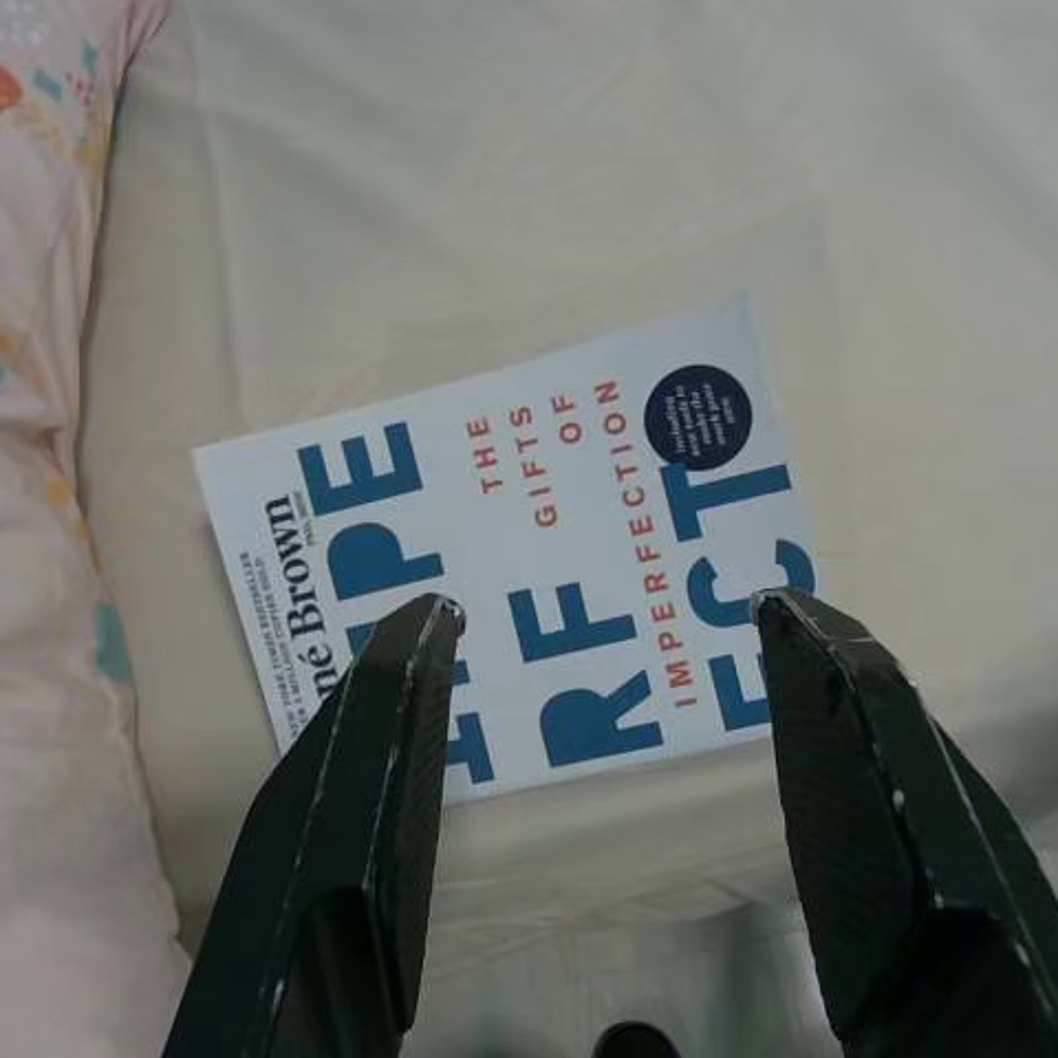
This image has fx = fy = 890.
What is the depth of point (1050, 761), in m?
0.316
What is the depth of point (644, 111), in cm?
43.1
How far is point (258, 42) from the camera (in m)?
0.516
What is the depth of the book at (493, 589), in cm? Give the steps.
Physical size ≈ 20.3 cm
Edges: (253, 656), (803, 503)
Apparent size = sqrt((803 - 253)^2 + (656 - 503)^2) = 571 px
Distance = focal length * physical size / apparent size = 890 * 20.3 / 571 = 31.6 cm
